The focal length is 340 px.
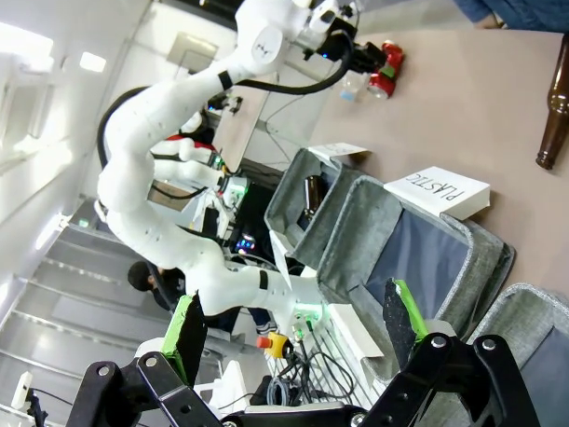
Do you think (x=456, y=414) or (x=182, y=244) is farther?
(x=182, y=244)

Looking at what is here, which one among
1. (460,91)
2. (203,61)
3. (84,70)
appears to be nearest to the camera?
(460,91)

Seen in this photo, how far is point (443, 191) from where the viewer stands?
0.421 metres

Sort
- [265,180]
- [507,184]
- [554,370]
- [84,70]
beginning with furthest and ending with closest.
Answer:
[84,70] > [265,180] > [507,184] > [554,370]

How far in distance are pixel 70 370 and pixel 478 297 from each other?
4.143 meters

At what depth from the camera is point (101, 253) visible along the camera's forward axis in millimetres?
4456

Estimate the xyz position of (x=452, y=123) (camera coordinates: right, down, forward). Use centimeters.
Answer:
(29.0, -15.5, 52.6)

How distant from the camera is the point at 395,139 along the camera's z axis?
0.664 metres

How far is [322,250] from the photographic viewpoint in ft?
2.232

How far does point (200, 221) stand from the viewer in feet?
7.049

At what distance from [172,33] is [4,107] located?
368.7 cm

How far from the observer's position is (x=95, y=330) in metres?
3.589

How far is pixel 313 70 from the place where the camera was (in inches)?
114.37

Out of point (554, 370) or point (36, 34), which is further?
point (36, 34)

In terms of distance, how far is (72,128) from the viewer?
3690mm

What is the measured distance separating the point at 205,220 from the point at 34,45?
90.43 inches

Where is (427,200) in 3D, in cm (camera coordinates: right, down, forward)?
(18.5, -1.6, 41.4)

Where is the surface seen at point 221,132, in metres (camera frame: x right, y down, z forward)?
(-0.484, -0.618, 2.533)

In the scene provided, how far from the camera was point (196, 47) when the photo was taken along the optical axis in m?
5.223

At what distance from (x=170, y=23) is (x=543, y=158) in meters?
6.046

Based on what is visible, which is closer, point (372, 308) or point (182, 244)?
point (372, 308)

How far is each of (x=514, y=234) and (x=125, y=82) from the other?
5842 mm

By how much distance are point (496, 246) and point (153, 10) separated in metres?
6.169
